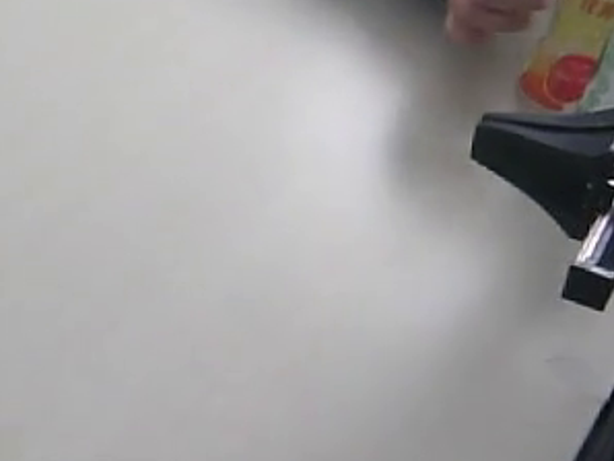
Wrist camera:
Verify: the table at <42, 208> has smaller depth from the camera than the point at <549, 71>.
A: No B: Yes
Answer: B
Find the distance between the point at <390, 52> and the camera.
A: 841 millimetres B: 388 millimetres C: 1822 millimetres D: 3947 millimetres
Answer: A
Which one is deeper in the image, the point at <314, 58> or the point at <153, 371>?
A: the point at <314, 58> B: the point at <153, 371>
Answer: A
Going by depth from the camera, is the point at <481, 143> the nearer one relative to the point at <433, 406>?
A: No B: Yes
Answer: B
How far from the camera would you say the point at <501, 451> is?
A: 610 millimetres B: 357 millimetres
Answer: A
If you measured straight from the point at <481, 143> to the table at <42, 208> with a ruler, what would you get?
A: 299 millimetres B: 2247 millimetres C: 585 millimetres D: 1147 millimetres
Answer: A
